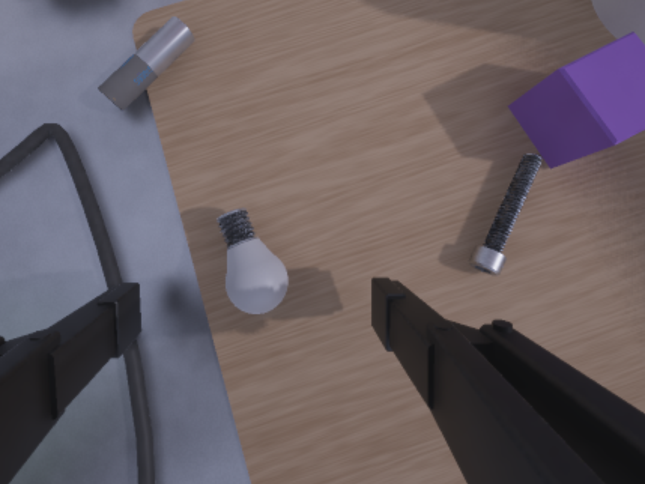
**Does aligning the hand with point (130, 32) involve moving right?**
No.

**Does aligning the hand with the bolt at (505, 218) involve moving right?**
Yes.

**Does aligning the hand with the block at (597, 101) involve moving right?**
Yes.

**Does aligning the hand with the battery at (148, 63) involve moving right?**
No.

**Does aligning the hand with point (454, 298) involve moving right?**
Yes.

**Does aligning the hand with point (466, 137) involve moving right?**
Yes.

